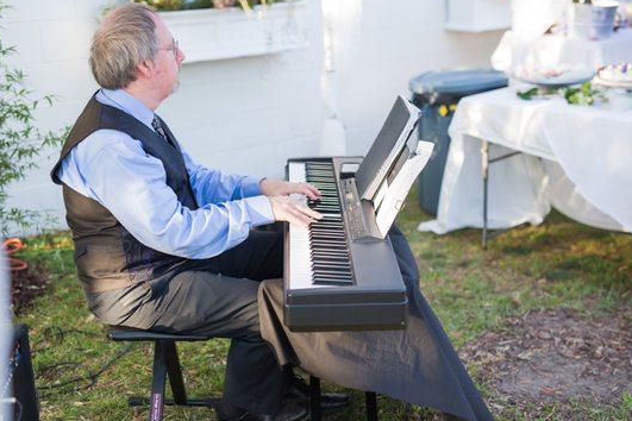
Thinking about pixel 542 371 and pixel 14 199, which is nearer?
pixel 542 371

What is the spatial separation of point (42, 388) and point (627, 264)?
2.76 metres

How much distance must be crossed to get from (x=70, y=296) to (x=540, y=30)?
2.78m

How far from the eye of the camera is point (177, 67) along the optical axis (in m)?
2.55

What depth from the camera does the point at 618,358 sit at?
10.9 ft

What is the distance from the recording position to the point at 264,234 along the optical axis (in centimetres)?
294

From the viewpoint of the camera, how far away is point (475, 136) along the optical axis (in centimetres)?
417

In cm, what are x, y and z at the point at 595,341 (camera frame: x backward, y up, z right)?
(-344, -53, 114)

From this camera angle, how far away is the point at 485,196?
4.25 m

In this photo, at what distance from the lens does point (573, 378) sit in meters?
3.18

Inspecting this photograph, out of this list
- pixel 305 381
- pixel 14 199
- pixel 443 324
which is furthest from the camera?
pixel 14 199

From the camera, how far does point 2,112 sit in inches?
145

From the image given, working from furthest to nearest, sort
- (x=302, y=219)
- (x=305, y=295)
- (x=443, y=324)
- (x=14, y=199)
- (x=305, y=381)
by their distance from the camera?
(x=14, y=199)
(x=443, y=324)
(x=305, y=381)
(x=302, y=219)
(x=305, y=295)

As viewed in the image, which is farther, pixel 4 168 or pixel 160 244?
pixel 4 168

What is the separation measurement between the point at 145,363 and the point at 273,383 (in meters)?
0.96

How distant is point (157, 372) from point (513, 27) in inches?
116

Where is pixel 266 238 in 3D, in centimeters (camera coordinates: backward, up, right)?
(-291, -10, -17)

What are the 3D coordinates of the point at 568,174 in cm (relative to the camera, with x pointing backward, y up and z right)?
(-367, 16, 109)

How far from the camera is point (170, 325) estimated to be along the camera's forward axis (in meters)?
2.45

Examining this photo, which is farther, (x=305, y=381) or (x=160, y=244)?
(x=305, y=381)

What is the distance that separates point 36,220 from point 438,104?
235cm

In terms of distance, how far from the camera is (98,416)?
298 cm

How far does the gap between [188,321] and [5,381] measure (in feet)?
1.80
